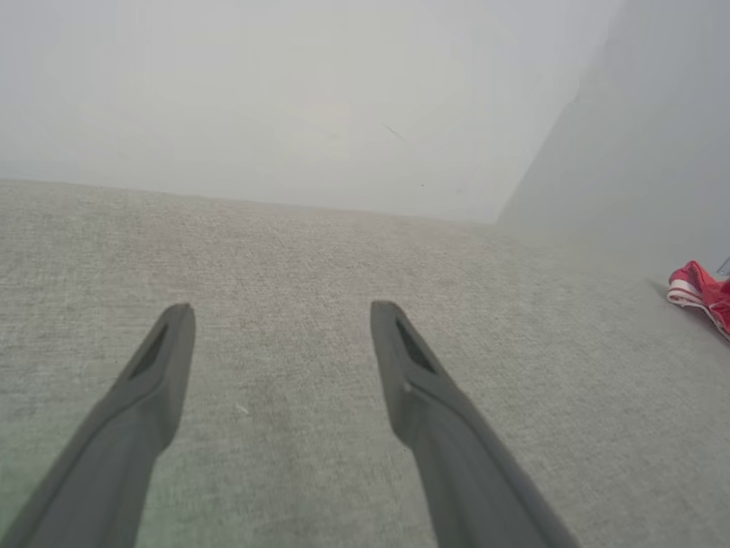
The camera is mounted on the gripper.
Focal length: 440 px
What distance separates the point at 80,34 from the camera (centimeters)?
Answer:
33.8 centimeters
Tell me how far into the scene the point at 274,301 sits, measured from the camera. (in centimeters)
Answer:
19.6 centimeters
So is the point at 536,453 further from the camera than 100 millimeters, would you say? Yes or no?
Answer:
yes
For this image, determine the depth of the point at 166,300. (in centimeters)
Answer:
17.0 centimeters
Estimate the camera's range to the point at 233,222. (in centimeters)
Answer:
25.4 centimeters
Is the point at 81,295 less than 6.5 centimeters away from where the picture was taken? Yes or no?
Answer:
no
